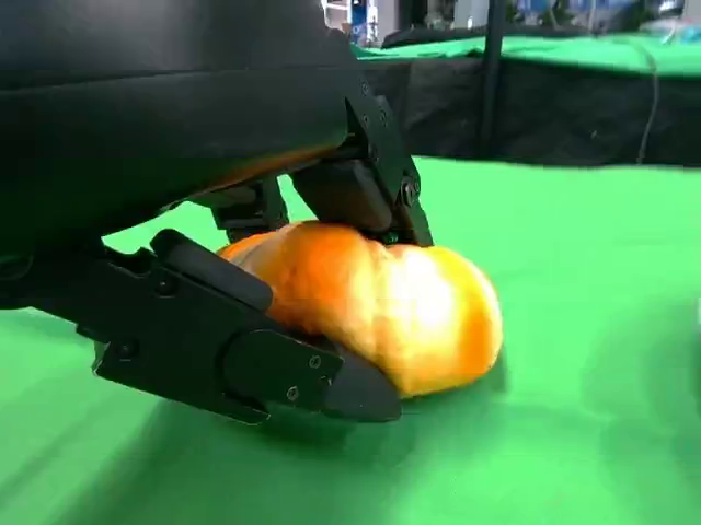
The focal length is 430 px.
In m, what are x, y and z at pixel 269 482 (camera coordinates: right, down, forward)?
(-0.025, 0.063, 0.123)

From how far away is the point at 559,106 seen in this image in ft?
2.163

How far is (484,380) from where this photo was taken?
0.517 ft

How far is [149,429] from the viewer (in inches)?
5.67

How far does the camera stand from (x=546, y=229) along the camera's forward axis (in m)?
0.283

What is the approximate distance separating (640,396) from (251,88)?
0.509ft

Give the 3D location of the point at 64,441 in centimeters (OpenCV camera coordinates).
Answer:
(-9.7, 5.9, 14.1)

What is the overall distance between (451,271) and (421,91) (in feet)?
2.363

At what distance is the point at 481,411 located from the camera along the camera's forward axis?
0.144 metres

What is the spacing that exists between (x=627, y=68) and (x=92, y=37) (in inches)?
27.82

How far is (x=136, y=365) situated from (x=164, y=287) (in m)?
0.015

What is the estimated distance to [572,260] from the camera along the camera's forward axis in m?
0.240

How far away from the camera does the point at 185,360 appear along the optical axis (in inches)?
3.28

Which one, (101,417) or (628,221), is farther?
(628,221)

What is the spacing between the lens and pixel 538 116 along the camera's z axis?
681 mm

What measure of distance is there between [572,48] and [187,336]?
2.483 feet

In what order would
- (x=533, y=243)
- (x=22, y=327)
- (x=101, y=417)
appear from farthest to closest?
(x=533, y=243), (x=22, y=327), (x=101, y=417)

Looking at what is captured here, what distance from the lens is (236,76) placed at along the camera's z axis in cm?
7.1

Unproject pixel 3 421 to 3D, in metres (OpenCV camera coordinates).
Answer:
(-0.125, 0.056, 0.151)

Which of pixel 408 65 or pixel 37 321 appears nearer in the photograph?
pixel 37 321

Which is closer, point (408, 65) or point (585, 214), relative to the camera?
point (585, 214)

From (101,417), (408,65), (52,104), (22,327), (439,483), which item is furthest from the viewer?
(408,65)
